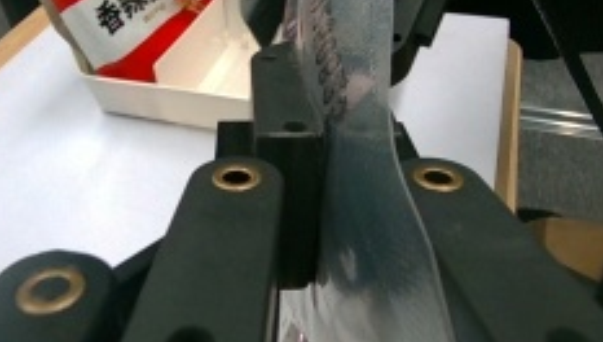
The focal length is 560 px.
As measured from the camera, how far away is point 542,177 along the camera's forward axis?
1.30 metres

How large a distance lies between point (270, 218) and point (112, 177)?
0.41 metres

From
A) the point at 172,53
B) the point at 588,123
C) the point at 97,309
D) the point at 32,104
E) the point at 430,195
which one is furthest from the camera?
the point at 588,123

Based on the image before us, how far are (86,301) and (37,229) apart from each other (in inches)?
15.82

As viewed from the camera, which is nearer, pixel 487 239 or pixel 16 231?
pixel 487 239

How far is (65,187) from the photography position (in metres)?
0.45

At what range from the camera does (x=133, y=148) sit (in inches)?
18.60

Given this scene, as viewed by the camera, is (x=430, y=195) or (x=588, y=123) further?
(x=588, y=123)

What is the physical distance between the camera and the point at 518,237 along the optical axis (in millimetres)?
69

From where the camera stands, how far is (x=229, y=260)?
6.4 centimetres

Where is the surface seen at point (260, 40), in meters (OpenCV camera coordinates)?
(-0.015, -0.047, 0.200)

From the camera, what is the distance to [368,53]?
76mm

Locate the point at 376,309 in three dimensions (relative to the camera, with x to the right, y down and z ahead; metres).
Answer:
(0.010, 0.019, 0.079)

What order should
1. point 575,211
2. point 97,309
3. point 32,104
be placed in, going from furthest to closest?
1. point 575,211
2. point 32,104
3. point 97,309

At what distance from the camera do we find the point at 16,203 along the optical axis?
1.442 ft

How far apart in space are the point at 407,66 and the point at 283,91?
109 mm

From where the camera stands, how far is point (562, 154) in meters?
1.34

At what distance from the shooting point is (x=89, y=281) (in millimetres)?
61

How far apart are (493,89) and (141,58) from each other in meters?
0.31

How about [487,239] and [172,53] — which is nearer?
[487,239]

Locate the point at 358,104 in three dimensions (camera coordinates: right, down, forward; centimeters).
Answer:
(0.8, -0.9, 7.9)

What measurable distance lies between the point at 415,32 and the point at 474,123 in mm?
291

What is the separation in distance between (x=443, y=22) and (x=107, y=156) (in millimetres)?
354
